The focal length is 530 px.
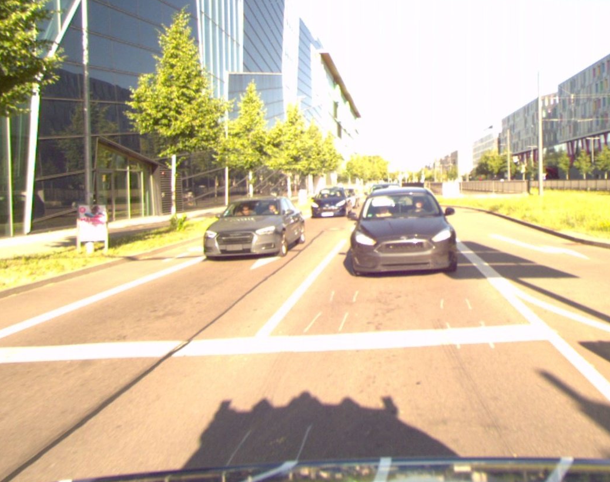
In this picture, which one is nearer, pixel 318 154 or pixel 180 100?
pixel 180 100

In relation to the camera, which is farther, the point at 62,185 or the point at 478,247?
the point at 62,185

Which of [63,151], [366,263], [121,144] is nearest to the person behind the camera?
[366,263]

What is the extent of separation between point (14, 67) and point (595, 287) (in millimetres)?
9997

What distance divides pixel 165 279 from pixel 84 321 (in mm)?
3403

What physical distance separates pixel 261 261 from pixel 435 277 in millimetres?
4938

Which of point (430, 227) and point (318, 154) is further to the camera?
point (318, 154)

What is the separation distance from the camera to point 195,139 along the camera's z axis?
63.8 feet

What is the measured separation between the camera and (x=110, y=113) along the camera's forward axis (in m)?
23.7

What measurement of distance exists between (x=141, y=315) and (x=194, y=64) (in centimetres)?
1227

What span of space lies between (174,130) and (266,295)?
36.2ft

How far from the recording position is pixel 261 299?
28.0 feet

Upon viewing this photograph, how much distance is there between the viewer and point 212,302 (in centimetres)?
857

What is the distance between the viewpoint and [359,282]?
29.8 feet

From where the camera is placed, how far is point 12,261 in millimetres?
13379

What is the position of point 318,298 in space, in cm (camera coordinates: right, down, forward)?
(29, 84, 819)

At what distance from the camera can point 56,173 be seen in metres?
20.2

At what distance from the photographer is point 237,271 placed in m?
11.6

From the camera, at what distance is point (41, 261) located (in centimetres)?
1355

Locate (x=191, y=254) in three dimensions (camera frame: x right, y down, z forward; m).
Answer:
(-2.88, 0.31, 15.17)

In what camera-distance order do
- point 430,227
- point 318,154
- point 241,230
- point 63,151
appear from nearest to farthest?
point 430,227 < point 241,230 < point 63,151 < point 318,154

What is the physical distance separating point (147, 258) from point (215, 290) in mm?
5677

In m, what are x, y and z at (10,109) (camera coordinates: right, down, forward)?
(-4.68, -2.20, 9.43)
